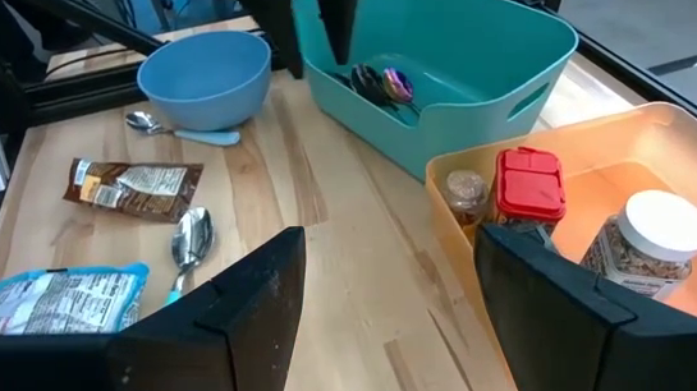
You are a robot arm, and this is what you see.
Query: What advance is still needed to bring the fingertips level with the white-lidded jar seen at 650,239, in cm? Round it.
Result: It's 12 centimetres.
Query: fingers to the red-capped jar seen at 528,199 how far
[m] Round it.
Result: 0.21 metres in a straight line.
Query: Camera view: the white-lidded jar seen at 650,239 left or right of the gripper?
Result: The answer is right.
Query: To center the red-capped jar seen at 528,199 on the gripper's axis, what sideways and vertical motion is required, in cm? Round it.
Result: To line the gripper up with the red-capped jar seen at 528,199 in its own frame, it should move 11 centimetres to the right and 6 centimetres down.
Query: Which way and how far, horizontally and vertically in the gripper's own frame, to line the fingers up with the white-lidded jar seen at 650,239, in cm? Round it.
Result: Move 16 centimetres to the right and 6 centimetres down.
